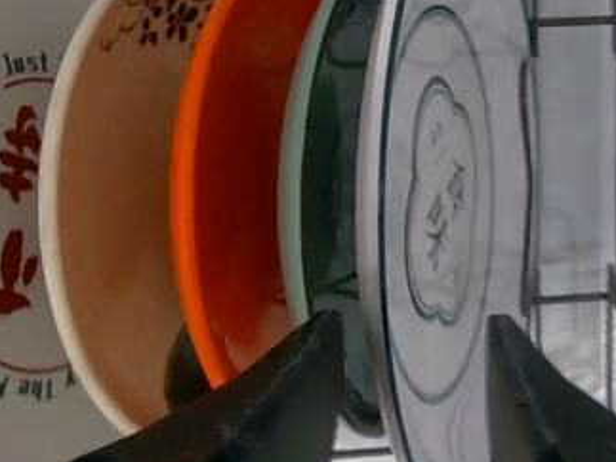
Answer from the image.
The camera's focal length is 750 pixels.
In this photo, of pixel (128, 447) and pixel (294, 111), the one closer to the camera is pixel (128, 447).
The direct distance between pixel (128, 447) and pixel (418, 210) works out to 0.11 metres.
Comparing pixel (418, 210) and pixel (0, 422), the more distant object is pixel (0, 422).
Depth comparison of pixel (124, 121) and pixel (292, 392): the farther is pixel (124, 121).
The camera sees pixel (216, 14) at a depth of 0.18 metres.
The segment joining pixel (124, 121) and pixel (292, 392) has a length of 0.11 metres.
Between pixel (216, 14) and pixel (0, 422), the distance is 0.12 metres.
